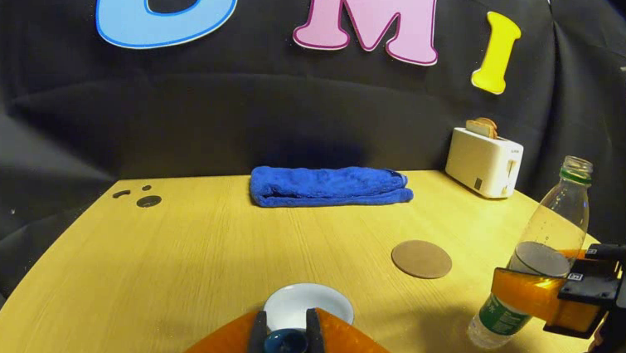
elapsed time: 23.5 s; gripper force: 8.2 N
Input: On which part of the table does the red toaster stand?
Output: The toaster is white, and it stands at the far right.
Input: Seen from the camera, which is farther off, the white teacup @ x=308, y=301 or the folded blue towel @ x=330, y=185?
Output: the folded blue towel
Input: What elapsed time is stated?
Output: 23.5 s
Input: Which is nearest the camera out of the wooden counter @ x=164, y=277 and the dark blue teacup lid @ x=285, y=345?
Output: the dark blue teacup lid
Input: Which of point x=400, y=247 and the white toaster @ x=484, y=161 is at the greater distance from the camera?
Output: the white toaster @ x=484, y=161
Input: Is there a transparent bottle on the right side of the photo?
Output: Yes, there is.
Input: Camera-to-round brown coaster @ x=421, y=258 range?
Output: about 36.7 centimeters
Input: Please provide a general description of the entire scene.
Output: A light wooden table stands before a dark backdrop decorated with large colourful letters. On the table are a folded cloth, a small toaster, a flat round disc and a round white object, with some dark spots at the far left. Orange gripper parts appear at the bottom, and another orange and black gripper at the right is beside a tilted clear bottle.
